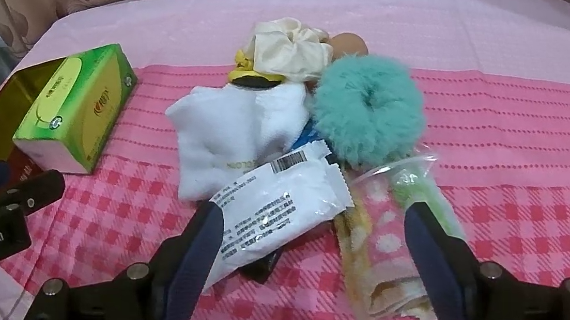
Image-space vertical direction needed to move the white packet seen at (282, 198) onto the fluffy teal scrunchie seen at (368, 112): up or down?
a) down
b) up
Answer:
b) up
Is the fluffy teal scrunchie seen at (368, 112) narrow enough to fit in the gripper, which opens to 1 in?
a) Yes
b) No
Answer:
b) No
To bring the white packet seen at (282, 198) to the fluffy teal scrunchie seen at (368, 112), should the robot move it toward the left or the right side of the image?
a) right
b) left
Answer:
a) right
